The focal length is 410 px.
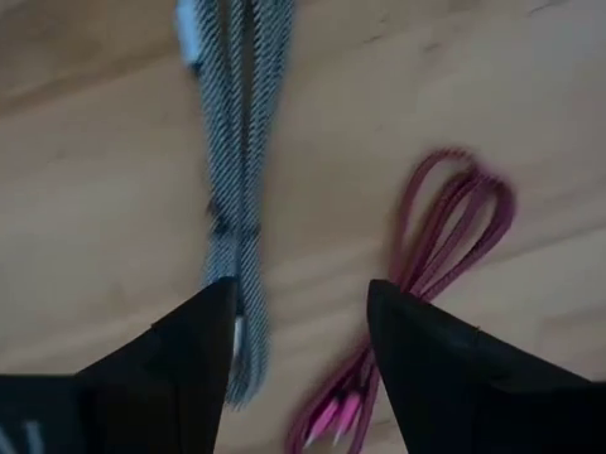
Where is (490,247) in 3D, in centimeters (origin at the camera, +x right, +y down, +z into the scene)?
(7.0, 0.8, 16.0)

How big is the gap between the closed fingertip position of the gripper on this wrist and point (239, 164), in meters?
0.058

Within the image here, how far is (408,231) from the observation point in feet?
0.518

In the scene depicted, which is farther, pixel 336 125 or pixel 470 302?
pixel 470 302

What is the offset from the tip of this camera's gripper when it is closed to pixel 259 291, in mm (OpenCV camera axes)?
(-19, 5, 49)

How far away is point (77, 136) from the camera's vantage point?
142mm

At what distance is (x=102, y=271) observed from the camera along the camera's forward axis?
156 mm

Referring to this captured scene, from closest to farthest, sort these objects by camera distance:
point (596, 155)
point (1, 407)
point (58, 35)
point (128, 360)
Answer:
point (1, 407), point (128, 360), point (58, 35), point (596, 155)

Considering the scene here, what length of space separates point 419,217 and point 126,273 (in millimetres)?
116

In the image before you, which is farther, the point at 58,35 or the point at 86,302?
the point at 86,302

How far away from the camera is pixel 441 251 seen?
0.160 metres

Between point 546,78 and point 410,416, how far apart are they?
0.128 meters

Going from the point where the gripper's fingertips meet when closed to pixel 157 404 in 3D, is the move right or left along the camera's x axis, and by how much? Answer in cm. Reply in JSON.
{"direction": "left", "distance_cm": 2.0}

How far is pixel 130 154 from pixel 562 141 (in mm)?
158

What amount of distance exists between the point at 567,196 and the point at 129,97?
0.544ft

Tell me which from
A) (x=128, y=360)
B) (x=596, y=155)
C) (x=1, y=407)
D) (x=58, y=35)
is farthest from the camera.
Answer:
(x=596, y=155)

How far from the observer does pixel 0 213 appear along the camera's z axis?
14.7cm

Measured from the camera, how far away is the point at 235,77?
0.134 meters

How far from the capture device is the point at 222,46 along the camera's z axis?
131mm

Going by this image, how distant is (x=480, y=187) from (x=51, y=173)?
159mm

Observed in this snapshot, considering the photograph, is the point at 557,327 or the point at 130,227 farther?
the point at 557,327

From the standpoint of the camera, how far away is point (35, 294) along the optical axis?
0.157 meters

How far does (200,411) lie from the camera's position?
6.9cm

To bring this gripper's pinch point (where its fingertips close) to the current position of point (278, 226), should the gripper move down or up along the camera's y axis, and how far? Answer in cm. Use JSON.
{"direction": "up", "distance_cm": 2.0}

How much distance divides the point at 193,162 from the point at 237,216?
0.085ft

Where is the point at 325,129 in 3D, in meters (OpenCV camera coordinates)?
(0.007, -0.035, 0.148)

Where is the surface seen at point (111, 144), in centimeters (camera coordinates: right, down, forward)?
(-7.0, -3.0, 14.4)
